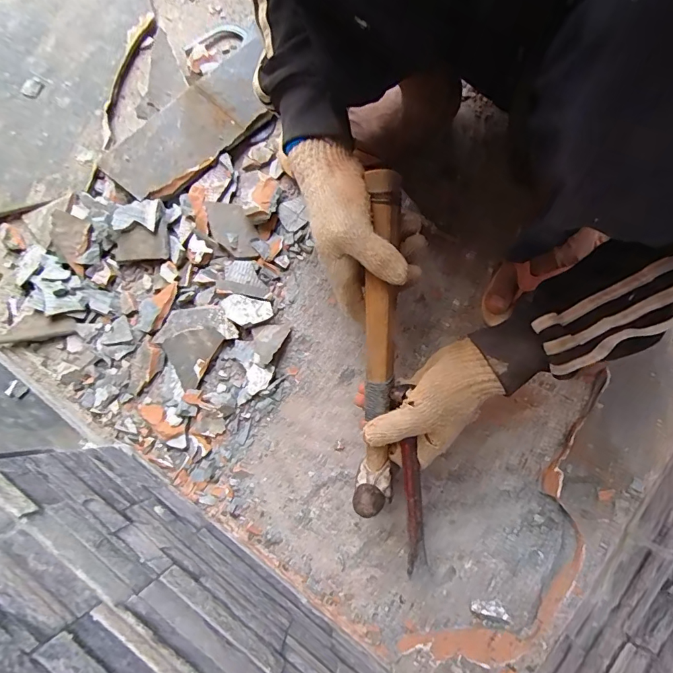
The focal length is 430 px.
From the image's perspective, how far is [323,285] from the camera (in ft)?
1.71

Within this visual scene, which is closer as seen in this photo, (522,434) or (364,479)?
(364,479)

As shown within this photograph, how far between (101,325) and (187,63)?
0.35 meters

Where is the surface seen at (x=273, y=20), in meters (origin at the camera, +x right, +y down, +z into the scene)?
(-0.049, -0.253, 0.346)

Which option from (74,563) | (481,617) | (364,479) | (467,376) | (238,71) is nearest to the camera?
(74,563)

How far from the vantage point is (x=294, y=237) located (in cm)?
52.4

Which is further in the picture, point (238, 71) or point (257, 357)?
point (238, 71)

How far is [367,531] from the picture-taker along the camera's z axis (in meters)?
0.46

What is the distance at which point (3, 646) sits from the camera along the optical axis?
202 mm

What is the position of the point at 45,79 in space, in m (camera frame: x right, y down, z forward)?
(-0.361, -0.322, 0.564)

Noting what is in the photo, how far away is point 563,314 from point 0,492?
40.8 centimetres

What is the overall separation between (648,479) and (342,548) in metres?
0.34

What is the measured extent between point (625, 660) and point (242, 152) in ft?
2.10

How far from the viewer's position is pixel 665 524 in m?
0.39

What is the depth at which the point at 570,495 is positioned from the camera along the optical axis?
17.45 inches

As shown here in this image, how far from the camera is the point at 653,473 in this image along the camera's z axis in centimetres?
44.0

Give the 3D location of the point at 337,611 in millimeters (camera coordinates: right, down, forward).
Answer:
(2, 282, 444)

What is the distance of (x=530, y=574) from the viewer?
1.461 feet

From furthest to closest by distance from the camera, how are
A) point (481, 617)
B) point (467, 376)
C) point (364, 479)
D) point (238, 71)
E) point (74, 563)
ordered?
point (238, 71) > point (481, 617) > point (364, 479) > point (467, 376) > point (74, 563)

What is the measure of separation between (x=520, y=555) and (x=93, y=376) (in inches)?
19.87

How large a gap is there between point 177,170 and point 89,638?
1.482 ft

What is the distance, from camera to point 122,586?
282 mm

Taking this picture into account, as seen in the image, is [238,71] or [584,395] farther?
[238,71]
